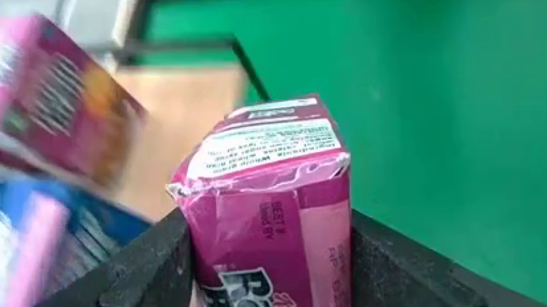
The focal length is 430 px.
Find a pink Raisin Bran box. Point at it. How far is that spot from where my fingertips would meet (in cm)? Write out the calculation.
Where the fingertips would meet: pixel (267, 225), depth ≈ 11.0 cm
Pink Raisin Bran box: pixel (266, 226), depth ≈ 8.9 cm
Forward = object depth − fingertip depth = 8.9 − 11.0 = -2.1 cm
Right of the fingertips ≈ -0.2 cm
Down from the fingertips ≈ -0.3 cm
Distance = √(forward² + right² + down²) = √((-2.1)² + (-0.2)² + (-0.3)²) = 2.1 cm
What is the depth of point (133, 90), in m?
0.36
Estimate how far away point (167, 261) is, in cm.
7.6
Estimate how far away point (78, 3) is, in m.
1.99
